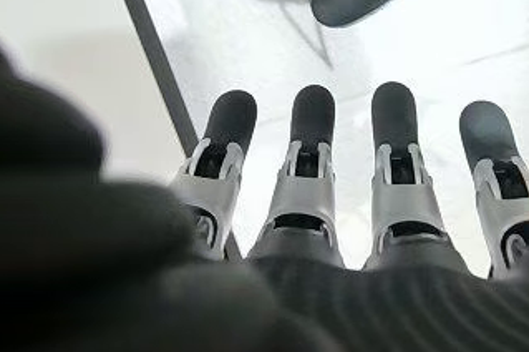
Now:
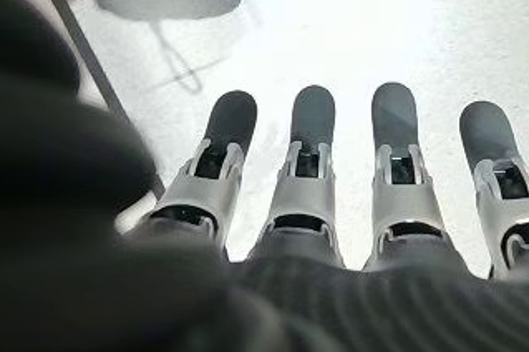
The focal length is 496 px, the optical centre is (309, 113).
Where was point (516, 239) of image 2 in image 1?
on the gripper
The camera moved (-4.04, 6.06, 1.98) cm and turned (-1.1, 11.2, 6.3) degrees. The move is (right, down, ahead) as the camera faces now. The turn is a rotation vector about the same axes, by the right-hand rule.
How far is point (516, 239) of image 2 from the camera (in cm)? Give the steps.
In image 1: it moves with the camera, so can't triangulate
Depth ≈ 8.3 cm
